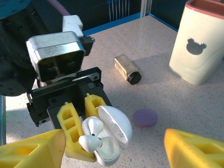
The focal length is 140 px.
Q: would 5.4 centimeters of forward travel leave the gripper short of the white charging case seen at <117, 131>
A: no
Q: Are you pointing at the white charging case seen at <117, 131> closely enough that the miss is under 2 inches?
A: yes
